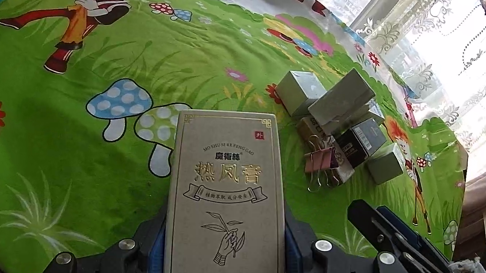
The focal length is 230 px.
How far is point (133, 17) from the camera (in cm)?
23.5
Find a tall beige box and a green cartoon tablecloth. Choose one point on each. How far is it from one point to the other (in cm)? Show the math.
Tall beige box: at (224, 212), depth ≈ 9.3 cm
Green cartoon tablecloth: at (74, 116), depth ≈ 14.2 cm
Offset in the image plane ≈ 12.3 cm
Depth offset = 14.2 − 9.3 = 4.9 cm
Straight-line distance = √(offset in the image plane² + depth offset²) = √(12.3² + 4.9²) = 13.2 cm
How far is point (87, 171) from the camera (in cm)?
13.0
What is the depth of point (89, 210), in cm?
11.9
